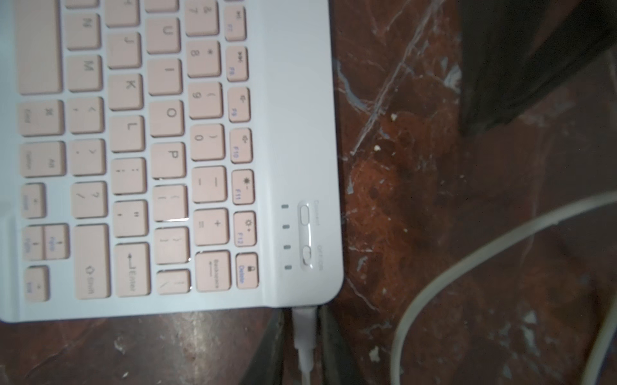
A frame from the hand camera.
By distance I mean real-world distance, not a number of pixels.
Euclidean distance point 505,288 to point 165,96: 171 millimeters.
point 254,67 z distance from camera: 93 millimeters.
measured depth of point 339,168: 98 millimeters.
distance point 254,67 to point 79,96: 74 millimeters.
distance camera to point 152,299: 92 millimeters.
lens-to-point 360,151 distance: 99 millimeters.
